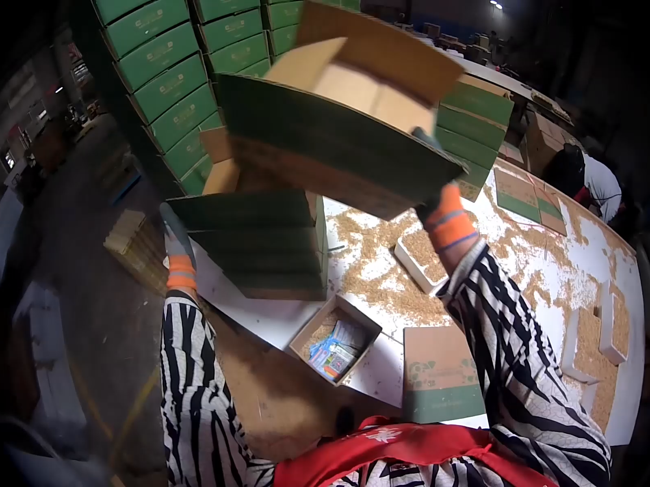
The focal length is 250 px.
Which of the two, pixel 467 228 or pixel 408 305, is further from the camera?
pixel 408 305

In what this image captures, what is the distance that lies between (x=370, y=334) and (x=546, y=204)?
3.903ft

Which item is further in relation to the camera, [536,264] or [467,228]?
[536,264]

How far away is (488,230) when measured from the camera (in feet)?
2.77

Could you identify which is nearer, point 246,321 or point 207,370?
point 207,370

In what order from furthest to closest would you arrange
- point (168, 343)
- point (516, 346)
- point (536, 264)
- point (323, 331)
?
point (536, 264) → point (323, 331) → point (168, 343) → point (516, 346)

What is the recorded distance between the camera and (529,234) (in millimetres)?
824

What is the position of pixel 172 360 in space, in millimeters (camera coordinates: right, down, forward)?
(-217, 161, 276)

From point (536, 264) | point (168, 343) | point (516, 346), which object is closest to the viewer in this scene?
point (516, 346)

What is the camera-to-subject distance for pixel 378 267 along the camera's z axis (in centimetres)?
77.7

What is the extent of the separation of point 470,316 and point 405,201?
0.556 ft

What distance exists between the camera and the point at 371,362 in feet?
2.01

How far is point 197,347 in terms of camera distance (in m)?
0.31

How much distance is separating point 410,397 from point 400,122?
0.63 meters

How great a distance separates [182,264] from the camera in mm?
365

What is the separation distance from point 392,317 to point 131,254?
157.1 cm

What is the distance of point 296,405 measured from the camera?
1.22m

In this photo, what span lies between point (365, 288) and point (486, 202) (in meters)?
0.68

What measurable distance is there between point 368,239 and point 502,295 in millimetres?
603

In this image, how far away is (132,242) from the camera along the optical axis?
1218 millimetres

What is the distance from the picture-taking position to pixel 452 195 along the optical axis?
0.28 m

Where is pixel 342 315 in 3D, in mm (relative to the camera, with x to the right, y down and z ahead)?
(47, 195, 653)

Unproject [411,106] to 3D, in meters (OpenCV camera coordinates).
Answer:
(0.124, -0.200, 0.308)
